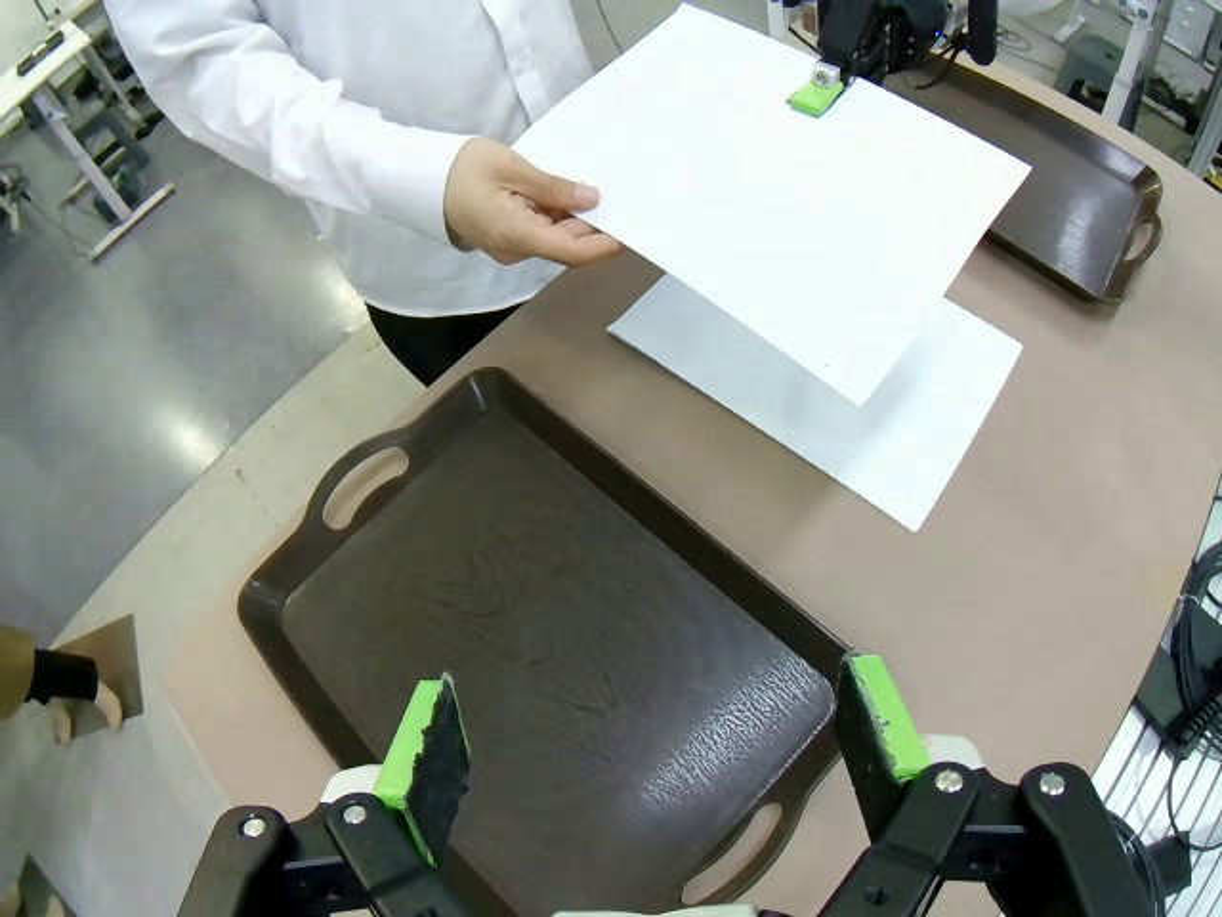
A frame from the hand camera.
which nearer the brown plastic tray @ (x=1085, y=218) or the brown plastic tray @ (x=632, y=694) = the brown plastic tray @ (x=632, y=694)
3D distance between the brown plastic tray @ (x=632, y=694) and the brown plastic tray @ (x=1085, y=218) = 654 millimetres
